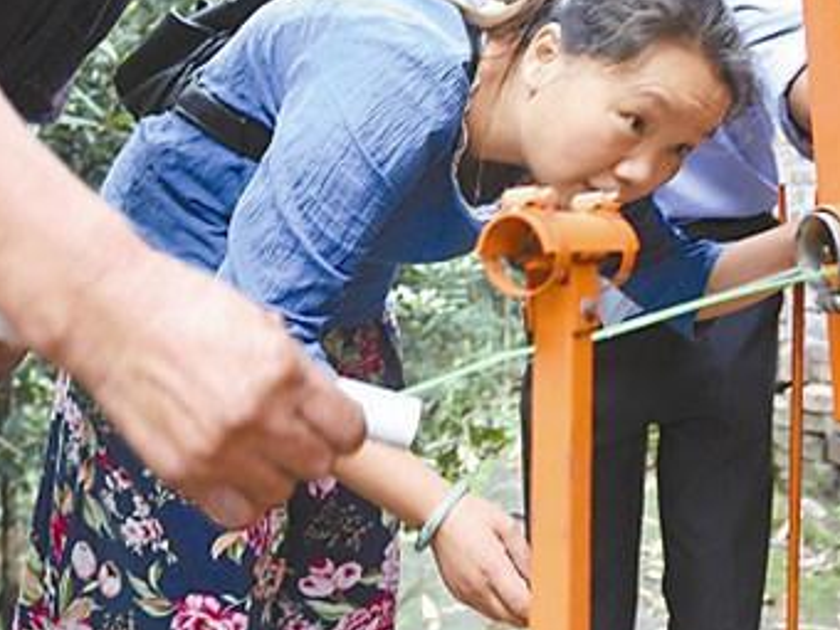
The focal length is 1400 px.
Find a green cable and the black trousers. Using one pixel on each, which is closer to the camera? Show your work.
Green cable: at (616, 327), depth ≈ 106.3 cm
Black trousers: at (697, 567), depth ≈ 185.0 cm
Comparison: 106.3 < 185.0
Answer: green cable
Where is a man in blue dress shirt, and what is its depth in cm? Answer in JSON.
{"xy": [670, 366], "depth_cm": 184.2}
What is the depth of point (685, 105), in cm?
144.3
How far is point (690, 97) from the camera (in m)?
1.445
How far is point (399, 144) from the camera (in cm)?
131.4
